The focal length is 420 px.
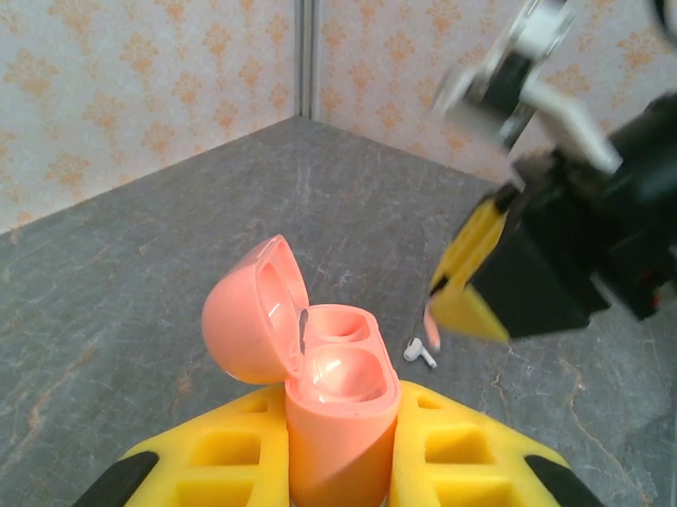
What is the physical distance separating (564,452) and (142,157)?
2.157 ft

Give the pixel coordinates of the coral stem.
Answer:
(432, 322)

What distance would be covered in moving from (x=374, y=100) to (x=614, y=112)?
1.313 feet

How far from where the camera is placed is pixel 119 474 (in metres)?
0.057

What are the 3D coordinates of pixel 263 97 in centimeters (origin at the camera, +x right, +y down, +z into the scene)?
(-13.6, -30.6, 81.0)

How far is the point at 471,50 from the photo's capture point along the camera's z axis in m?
0.662

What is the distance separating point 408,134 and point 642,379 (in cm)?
55.6

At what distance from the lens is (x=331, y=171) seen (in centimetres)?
67.9

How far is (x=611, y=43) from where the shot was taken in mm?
554

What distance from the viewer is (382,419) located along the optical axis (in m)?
0.067

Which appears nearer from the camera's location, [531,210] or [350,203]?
[531,210]

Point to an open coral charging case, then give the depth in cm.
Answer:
(341,393), 7.8 cm

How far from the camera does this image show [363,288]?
46.8cm

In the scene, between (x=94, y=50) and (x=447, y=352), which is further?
(x=94, y=50)

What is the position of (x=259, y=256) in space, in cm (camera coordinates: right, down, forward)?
(-1.5, 0.0, 8.3)

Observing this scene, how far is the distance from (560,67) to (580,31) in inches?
1.93

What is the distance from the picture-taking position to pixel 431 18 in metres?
0.675

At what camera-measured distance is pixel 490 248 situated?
0.621 ft

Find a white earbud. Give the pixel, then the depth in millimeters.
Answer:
(421,354), 395 millimeters

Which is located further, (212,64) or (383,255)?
(212,64)
